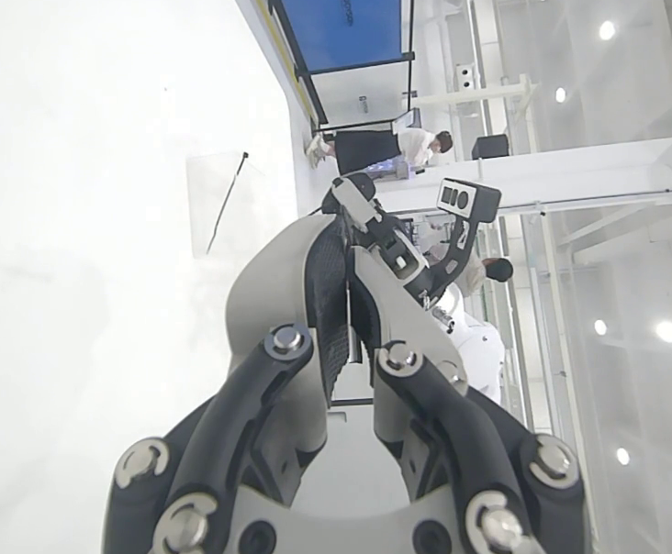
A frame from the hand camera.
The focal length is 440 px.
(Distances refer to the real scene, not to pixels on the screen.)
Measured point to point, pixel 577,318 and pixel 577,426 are 1.01m apart.
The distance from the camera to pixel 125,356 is 0.28m.
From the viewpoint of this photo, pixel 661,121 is 2.66m away.
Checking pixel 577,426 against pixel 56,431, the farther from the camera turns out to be pixel 577,426.
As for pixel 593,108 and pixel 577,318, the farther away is pixel 577,318.
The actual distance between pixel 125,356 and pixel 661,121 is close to 3.47m.
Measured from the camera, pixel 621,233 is 3.30m away.
